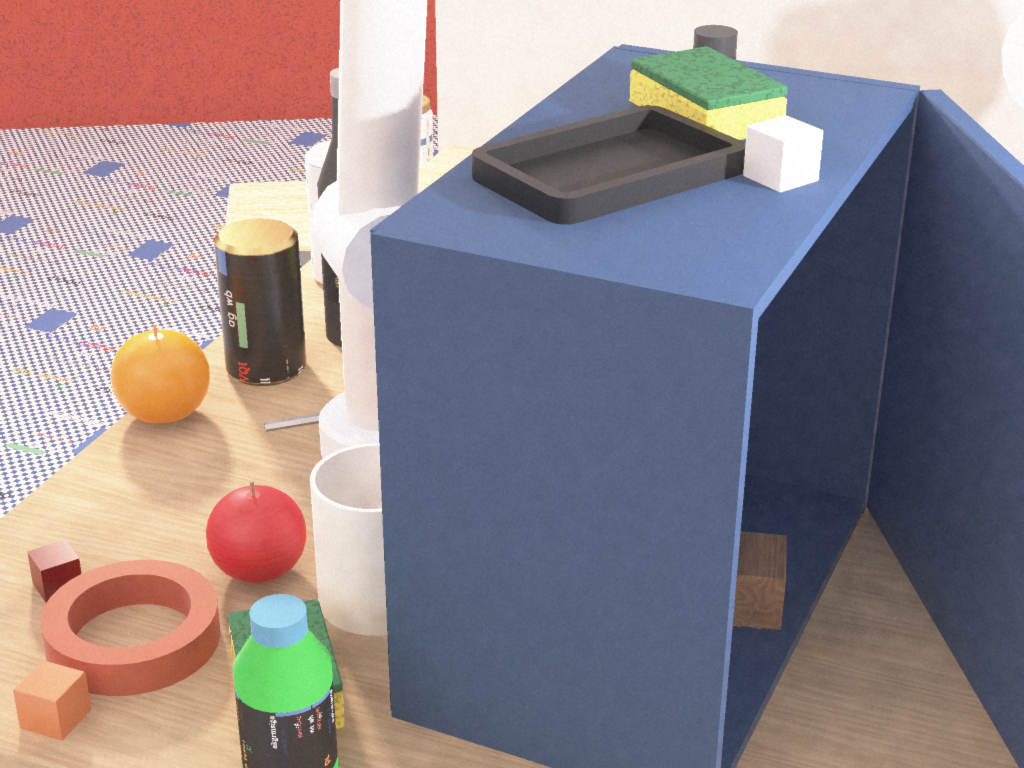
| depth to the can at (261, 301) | 50.9 inches |
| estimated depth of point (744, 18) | 63.8 inches |
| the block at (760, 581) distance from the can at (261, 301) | 18.9 inches |
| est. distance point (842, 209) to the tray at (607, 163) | 9.3 inches |
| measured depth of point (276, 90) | 174.3 inches |
